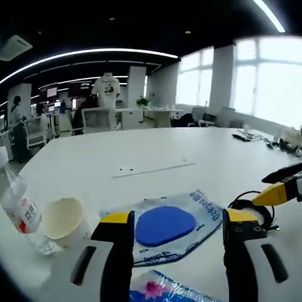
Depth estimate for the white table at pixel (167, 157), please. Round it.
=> ~20 inches
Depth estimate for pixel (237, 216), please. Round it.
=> ~3 inches
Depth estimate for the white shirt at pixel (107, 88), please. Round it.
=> ~87 inches
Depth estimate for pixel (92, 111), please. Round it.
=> ~64 inches
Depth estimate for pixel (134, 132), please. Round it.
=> ~34 inches
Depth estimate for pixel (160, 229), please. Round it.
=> ~8 inches
